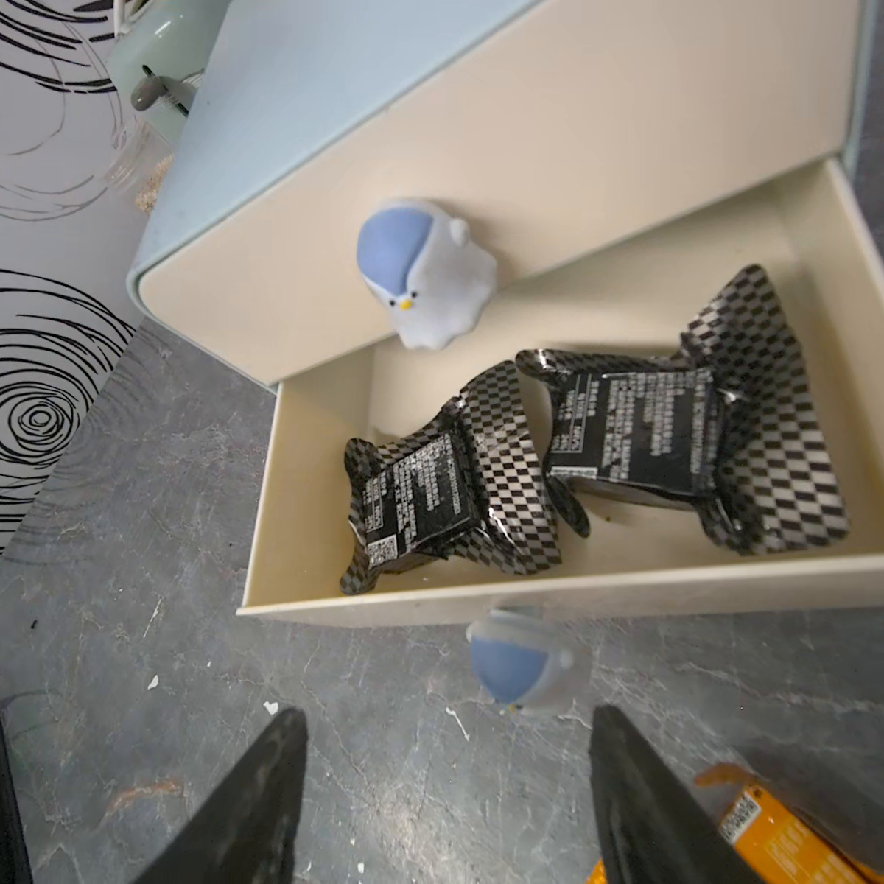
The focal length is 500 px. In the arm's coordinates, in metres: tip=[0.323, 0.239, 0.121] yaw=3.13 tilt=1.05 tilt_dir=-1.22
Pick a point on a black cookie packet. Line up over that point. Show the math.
Black cookie packet: pixel (446, 489)
Going straight down, the gripper lands at: (513, 722)
Error right in the picture ≈ -0.027 m
Error up in the picture ≈ 0.065 m
Picture right, in the arm's axes = (cos(yaw), sin(yaw)) = (cos(3.13), sin(3.13)) = (-1.000, 0.012)
Picture up, in the arm's axes = (-sin(yaw), cos(yaw)) = (-0.012, -1.000)
Move = error right × picture right + error up × picture up = -0.027 × (-1.000, 0.012) + 0.065 × (-0.012, -1.000) = (0.026, -0.065) m
New position = tip + move = (0.323, 0.239) + (0.026, -0.065) = (0.349, 0.174) m
Length of the move = √(0.026² + (-0.065)²) = 0.070 m
Lined up to begin with (within 0.02 m)? 0.070 ≥ 0.02, so no
